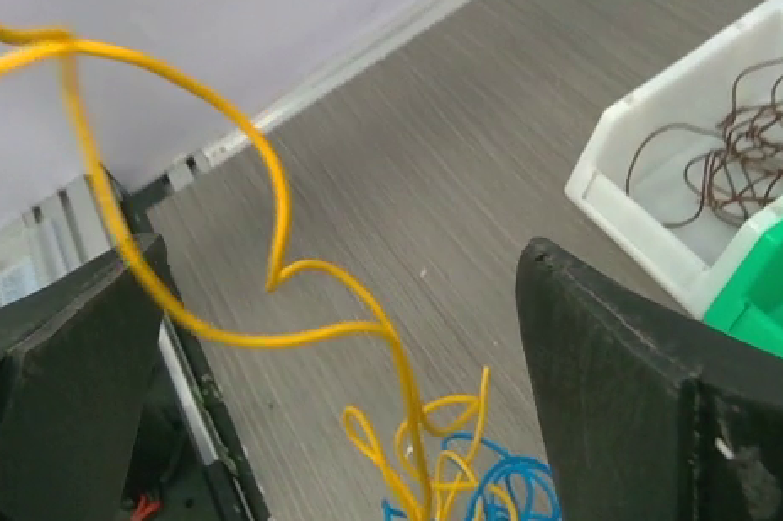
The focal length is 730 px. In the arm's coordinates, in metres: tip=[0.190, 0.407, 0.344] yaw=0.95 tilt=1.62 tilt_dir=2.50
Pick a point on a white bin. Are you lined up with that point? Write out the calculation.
White bin: pixel (650, 107)
Spot straight below the gripper: below the picture
Error right in the picture ≈ 0.122 m
Error up in the picture ≈ 0.251 m
Picture right, in the arm's axes = (cos(yaw), sin(yaw)) = (cos(0.95), sin(0.95)) = (0.582, 0.813)
Picture up, in the arm's axes = (-sin(yaw), cos(yaw)) = (-0.813, 0.582)
Move = error right · picture right + error up · picture up = 0.122 · (0.582, 0.813) + 0.251 · (-0.813, 0.582) = (-0.133, 0.245) m
Target = tip + move = (0.190, 0.407) + (-0.133, 0.245) = (0.057, 0.652) m
Distance to move = √((-0.133)² + 0.245²) = 0.279 m
Lined up (within 0.02 m)? 0.279 ≥ 0.02, so no
